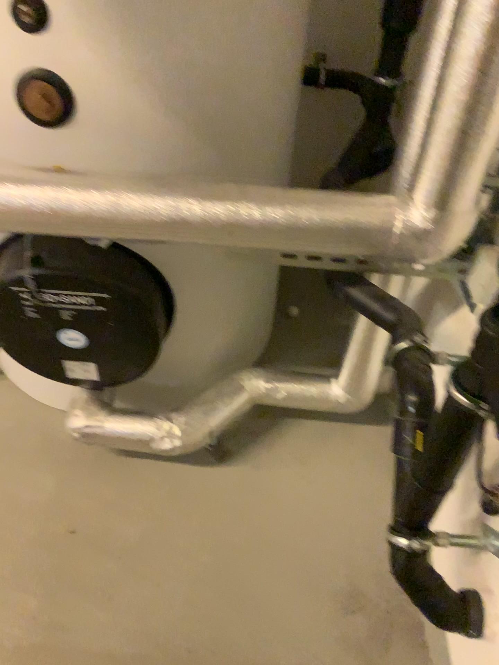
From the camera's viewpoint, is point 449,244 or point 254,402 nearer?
point 449,244

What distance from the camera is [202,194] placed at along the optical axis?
923mm

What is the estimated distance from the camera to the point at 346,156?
59.2 inches

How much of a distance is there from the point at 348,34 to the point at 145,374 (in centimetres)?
139

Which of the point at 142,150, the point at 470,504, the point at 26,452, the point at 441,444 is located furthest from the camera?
the point at 26,452

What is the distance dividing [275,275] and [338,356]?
0.33 meters

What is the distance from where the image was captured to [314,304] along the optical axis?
2014mm

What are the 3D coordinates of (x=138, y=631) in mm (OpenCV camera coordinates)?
(-237, 654, 1184)

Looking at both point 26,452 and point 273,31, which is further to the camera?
point 26,452

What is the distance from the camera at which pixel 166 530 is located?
1.35 meters

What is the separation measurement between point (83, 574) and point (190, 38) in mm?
1144

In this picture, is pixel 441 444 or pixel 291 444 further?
pixel 291 444

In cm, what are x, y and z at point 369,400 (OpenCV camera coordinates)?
(35, 22, 163)

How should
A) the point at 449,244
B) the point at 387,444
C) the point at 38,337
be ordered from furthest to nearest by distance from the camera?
the point at 387,444 → the point at 38,337 → the point at 449,244

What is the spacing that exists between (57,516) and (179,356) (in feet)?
1.65

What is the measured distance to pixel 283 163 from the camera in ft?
4.38

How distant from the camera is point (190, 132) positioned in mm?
1099

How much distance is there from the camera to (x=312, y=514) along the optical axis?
4.61 ft

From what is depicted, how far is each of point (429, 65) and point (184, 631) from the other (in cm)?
117

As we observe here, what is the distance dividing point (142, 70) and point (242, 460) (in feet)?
3.26

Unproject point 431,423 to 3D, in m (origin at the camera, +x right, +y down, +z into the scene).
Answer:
(0.27, 0.15, 0.82)

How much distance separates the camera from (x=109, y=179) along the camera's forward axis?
3.16 ft

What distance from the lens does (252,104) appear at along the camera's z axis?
1149mm
